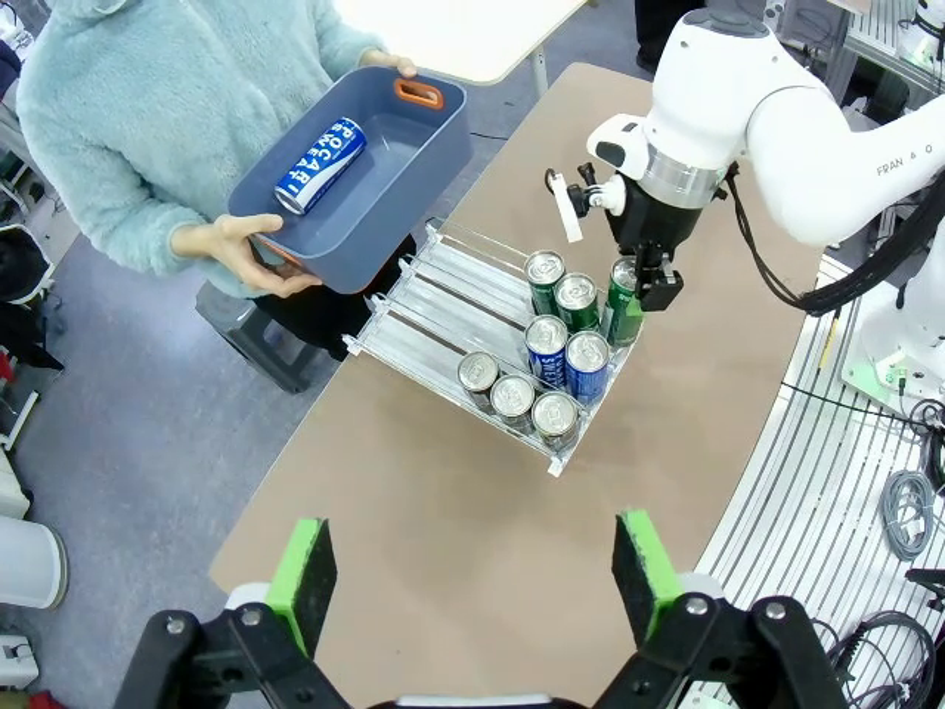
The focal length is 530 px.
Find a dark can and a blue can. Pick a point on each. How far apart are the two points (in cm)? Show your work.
Dark can: at (576, 291), depth ≈ 63.2 cm
Blue can: at (340, 146), depth ≈ 64.9 cm
Offset across the image ≈ 35.9 cm
Depth offset = 64.9 - 63.2 = 1.7 cm
Total distance = sqrt(offset across the image^2 + depth offset^2) = sqrt(35.9^2 + 1.7^2) = 35.9 cm
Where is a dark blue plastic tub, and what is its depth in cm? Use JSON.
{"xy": [424, 151], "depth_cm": 57.9}
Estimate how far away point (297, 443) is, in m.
0.779
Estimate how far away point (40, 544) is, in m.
1.597
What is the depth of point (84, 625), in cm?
160.2
